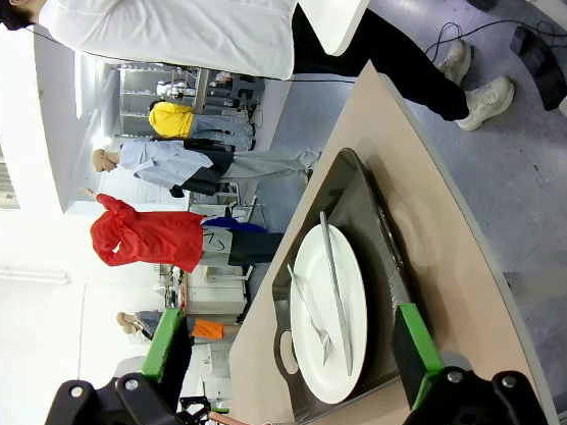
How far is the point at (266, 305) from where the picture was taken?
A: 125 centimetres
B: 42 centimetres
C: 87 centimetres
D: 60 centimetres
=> C
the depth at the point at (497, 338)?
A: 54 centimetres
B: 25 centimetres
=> B
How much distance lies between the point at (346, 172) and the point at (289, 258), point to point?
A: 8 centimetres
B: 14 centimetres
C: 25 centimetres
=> C
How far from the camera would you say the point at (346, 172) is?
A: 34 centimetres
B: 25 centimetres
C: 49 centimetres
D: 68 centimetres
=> C
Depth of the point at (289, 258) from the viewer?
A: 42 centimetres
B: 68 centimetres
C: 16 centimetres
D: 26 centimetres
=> B
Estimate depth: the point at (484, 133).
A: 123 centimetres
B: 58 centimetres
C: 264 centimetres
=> A
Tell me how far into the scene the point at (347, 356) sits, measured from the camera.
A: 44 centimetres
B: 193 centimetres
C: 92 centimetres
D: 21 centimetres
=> A
